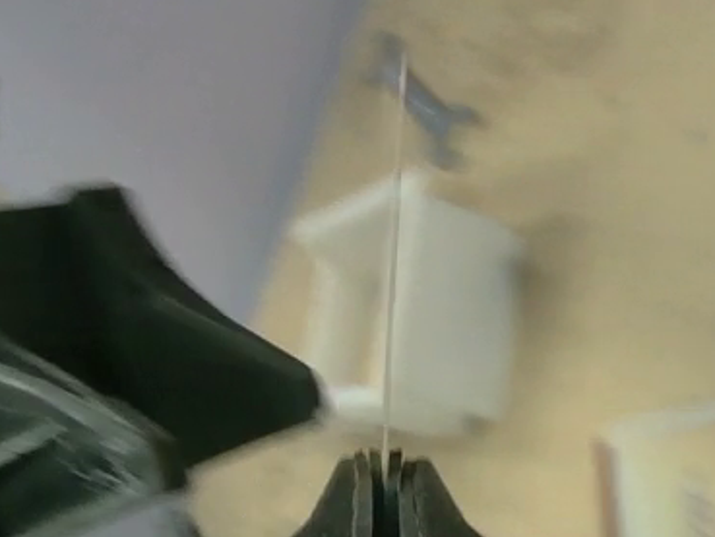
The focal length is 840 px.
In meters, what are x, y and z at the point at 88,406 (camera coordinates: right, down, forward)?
(-0.060, 0.031, 0.190)

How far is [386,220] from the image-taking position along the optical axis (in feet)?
1.62

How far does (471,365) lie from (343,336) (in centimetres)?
14.4

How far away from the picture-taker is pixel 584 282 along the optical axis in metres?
0.40

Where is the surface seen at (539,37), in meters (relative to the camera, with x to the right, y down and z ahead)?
(0.109, -0.137, 0.497)

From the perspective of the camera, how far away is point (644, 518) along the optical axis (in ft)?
0.94

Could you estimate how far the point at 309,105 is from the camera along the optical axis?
2.655ft

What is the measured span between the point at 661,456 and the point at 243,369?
0.16 metres

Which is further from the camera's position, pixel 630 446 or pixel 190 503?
pixel 190 503

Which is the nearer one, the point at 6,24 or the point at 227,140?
the point at 6,24

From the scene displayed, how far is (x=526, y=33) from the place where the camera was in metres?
0.51

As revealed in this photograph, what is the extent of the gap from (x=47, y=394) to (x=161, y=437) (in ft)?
0.11

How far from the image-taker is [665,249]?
358 millimetres

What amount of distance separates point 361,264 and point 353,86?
23.5cm

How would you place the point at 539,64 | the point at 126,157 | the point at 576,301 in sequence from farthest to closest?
the point at 126,157, the point at 539,64, the point at 576,301

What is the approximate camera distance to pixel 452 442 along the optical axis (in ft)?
1.49

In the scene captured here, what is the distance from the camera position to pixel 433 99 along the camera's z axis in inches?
23.07

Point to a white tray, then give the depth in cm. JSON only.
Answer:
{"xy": [427, 309], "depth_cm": 40.8}
